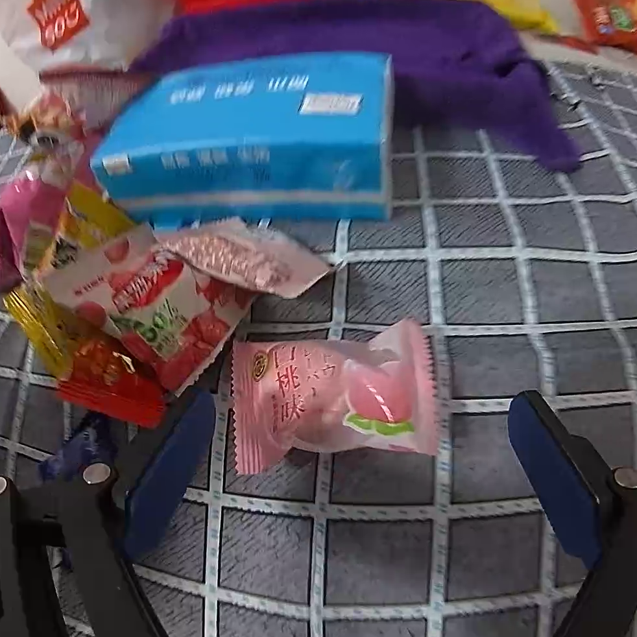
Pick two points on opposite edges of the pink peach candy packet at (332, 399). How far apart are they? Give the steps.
Actual size ≈ 3.9 cm
Endpoints: (326, 340), (338, 451)
Apparent size = sqrt((338 - 326)^2 + (451 - 340)^2) = 112 px
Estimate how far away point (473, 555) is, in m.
0.113
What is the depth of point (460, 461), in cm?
13.0
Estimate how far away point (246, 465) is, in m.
0.119
